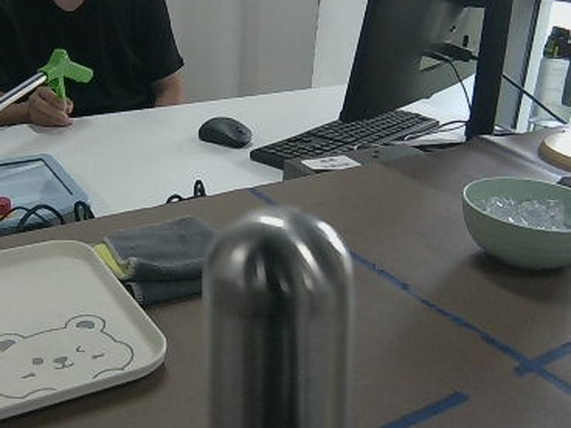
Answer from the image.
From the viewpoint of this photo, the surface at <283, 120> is 59.0 in away.
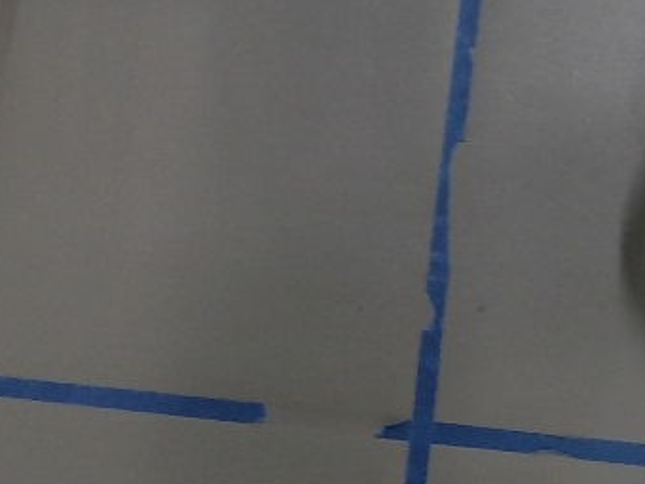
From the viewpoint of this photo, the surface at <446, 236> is 15.6 in away.
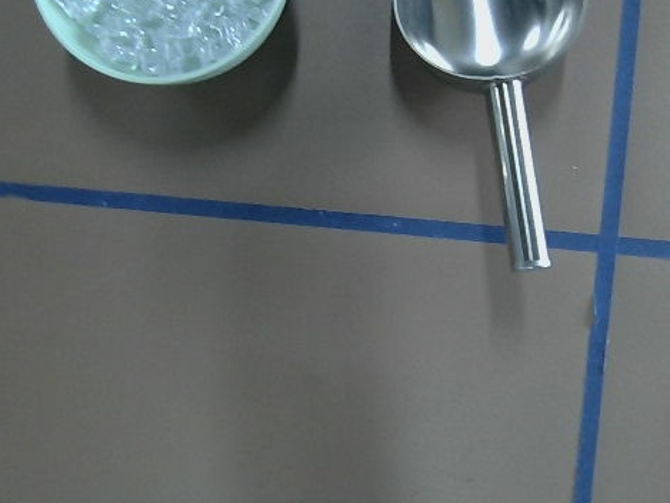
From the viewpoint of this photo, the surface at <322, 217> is 14.8 in away.
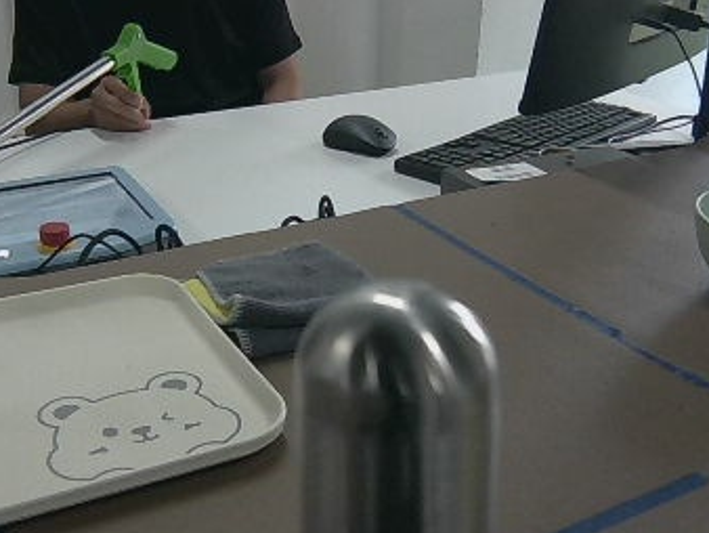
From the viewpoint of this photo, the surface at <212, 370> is 22.6 in away.
